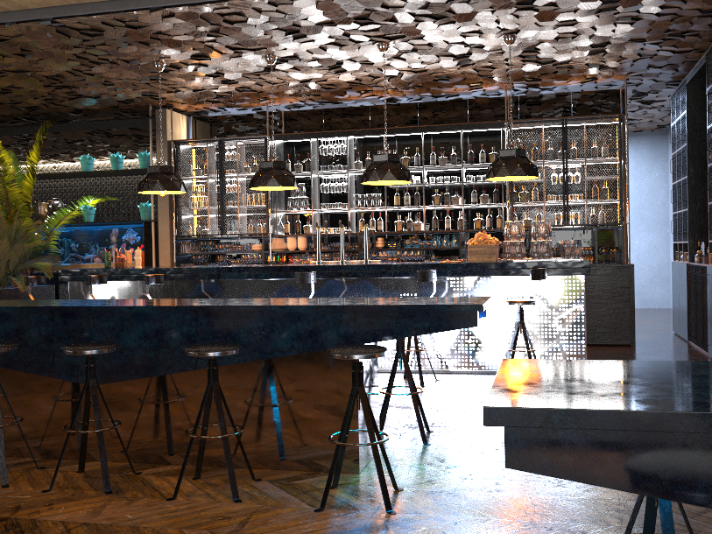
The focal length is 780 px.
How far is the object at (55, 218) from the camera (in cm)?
1281.9
